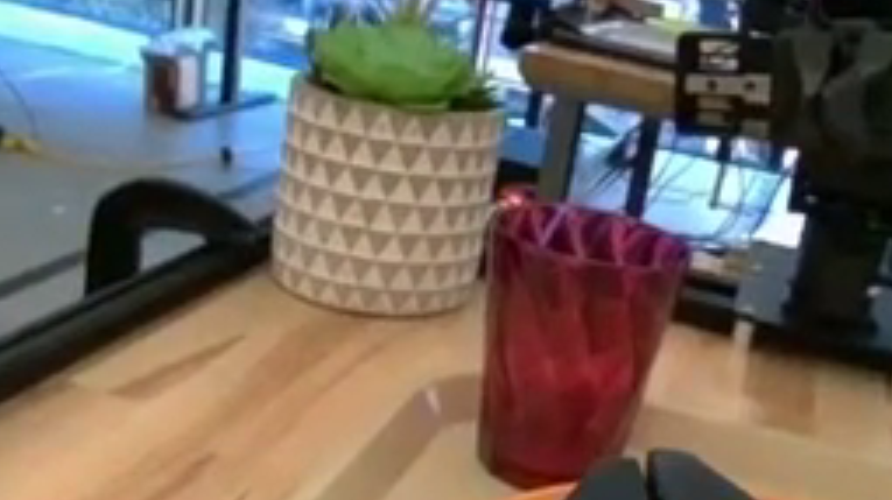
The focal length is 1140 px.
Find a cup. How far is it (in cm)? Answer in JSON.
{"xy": [582, 270], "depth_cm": 47.3}
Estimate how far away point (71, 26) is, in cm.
464.1
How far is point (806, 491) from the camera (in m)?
0.56
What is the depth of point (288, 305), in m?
0.67
